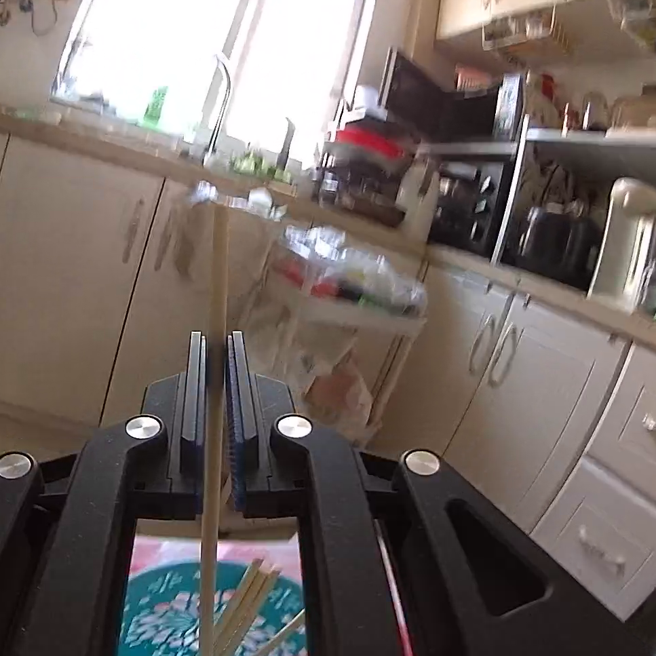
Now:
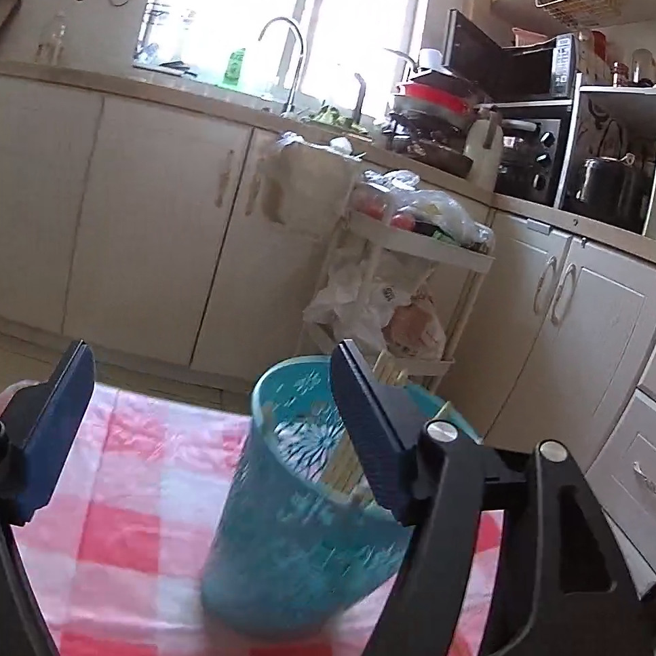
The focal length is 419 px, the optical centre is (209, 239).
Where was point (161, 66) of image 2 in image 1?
[79, 100]
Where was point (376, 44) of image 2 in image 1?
[309, 82]
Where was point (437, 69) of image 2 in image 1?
[372, 112]
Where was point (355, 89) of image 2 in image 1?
[283, 132]
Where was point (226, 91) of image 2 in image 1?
[145, 131]
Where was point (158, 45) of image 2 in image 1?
[77, 78]
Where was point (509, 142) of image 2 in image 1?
[446, 188]
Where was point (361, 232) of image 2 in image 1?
[279, 295]
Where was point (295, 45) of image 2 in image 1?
[222, 82]
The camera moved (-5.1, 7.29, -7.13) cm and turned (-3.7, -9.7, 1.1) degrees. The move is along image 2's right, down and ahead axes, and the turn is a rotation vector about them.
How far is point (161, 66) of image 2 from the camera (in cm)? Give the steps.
Same point in image 1: (79, 100)
Lens distortion: too large to triangulate
Depth ≈ 149.0 cm
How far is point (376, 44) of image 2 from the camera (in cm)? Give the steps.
Same point in image 1: (309, 82)
Lens distortion: too large to triangulate
Depth ≈ 152.0 cm
